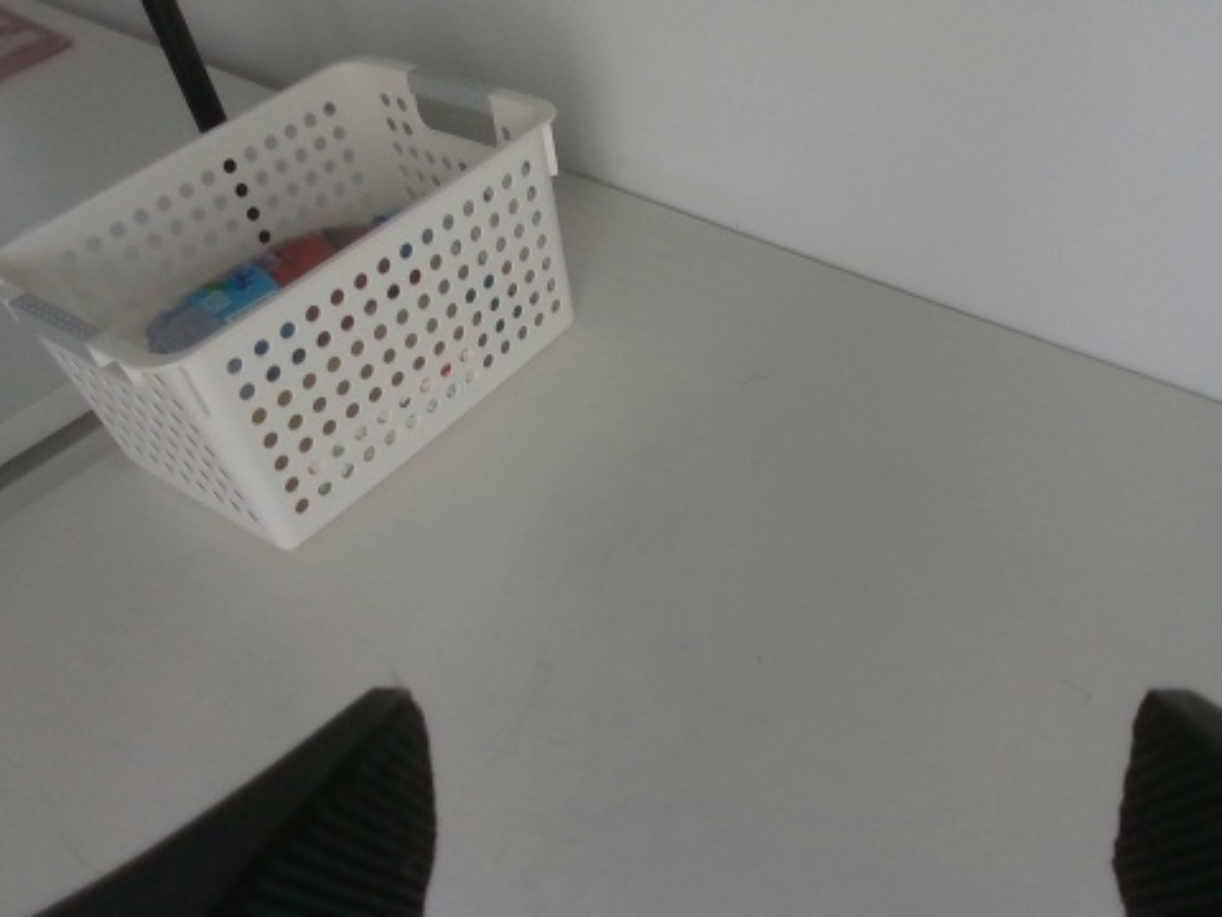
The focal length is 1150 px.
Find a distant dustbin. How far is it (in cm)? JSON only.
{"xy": [288, 306], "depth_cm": 54.6}
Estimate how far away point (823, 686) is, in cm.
50.9
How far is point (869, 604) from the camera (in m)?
0.54
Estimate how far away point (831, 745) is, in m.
0.49
